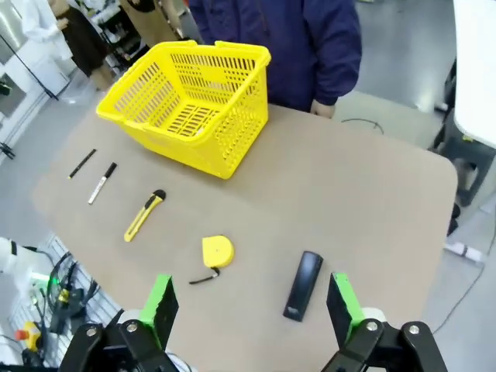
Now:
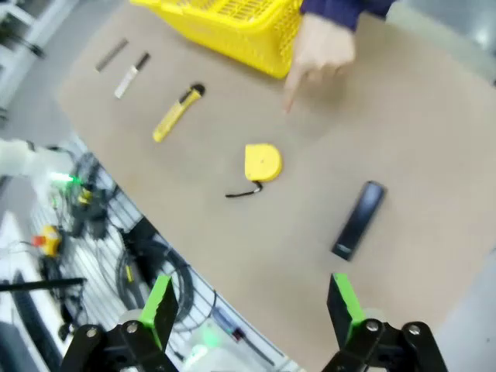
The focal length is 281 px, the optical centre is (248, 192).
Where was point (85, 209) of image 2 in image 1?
[65, 307]
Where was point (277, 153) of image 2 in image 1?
[228, 241]
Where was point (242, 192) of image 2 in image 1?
[202, 278]
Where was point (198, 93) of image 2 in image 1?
[160, 198]
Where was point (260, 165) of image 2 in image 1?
[216, 253]
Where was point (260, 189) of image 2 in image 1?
[217, 274]
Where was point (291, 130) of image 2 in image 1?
[239, 221]
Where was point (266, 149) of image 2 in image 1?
[220, 239]
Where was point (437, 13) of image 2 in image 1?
[374, 88]
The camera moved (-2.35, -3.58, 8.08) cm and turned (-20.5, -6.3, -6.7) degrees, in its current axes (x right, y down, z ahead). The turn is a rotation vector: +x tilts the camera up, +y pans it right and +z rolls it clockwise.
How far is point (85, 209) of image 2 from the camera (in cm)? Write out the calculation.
Match in image 1: (65, 307)
Lens distortion: too large to triangulate
Depth by eye ≈ 75.6 cm
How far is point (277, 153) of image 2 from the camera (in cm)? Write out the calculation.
Match in image 1: (228, 241)
Lens distortion: small
Without the rotation = (228, 241) rotated by (20.5, 6.3, 6.7) degrees = (260, 139)
Parallax in x = 260 − 277 = -17 px
Pixels from centre = 260 − 248 = 12 px
Depth = (focal length × move right − pixels from centre × move ahead) ÷ parallax = (281 × (-2.35) − 12 × 8.08) ÷ (-17) = (-660.35 − 96.96) ÷ (-17) = -757.31 ÷ (-17) = 44.5 cm
